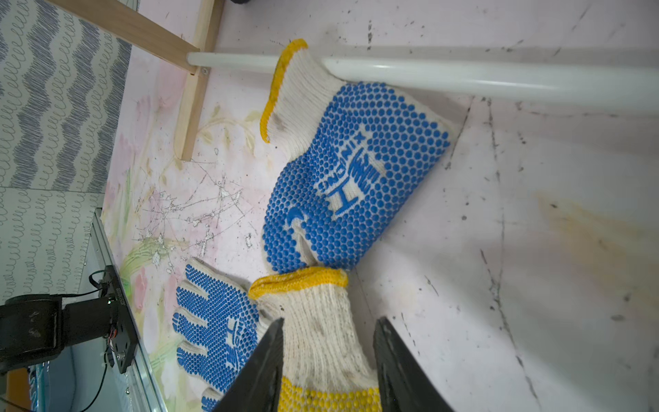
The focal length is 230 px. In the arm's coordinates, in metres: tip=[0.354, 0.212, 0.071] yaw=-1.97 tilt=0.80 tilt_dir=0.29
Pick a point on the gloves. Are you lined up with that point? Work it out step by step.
Gloves: pixel (349, 179)
Where the gripper would land if it went straight down: (378, 300)
Error right in the picture ≈ -0.009 m
Error up in the picture ≈ 0.068 m
Picture right, in the arm's axes = (cos(yaw), sin(yaw)) = (cos(-1.97), sin(-1.97)) = (-0.389, -0.921)
Picture up, in the arm's axes = (-sin(yaw), cos(yaw)) = (0.921, -0.389)
Move = error right × picture right + error up × picture up = -0.009 × (-0.389, -0.921) + 0.068 × (0.921, -0.389) = (0.066, -0.018) m
New position = tip + move = (0.354, 0.212) + (0.066, -0.018) = (0.420, 0.194) m
Length of the move = √(0.066² + (-0.018)²) = 0.068 m
Lined up (within 0.02 m)? 0.068 ≥ 0.02, so no
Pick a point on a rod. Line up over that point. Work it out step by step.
Rod: pixel (463, 77)
Where the gripper would land if it went straight down: (378, 300)
Error right in the picture ≈ 0.052 m
Error up in the picture ≈ 0.106 m
Picture right, in the arm's axes = (cos(yaw), sin(yaw)) = (cos(-1.97), sin(-1.97)) = (-0.389, -0.921)
Picture up, in the arm's axes = (-sin(yaw), cos(yaw)) = (0.921, -0.389)
Move = error right × picture right + error up × picture up = 0.052 × (-0.389, -0.921) + 0.106 × (0.921, -0.389) = (0.077, -0.089) m
New position = tip + move = (0.354, 0.212) + (0.077, -0.089) = (0.431, 0.123) m
Length of the move = √(0.077² + (-0.089)²) = 0.118 m
Already lined up (within 0.02 m)? 0.118 ≥ 0.02, so no
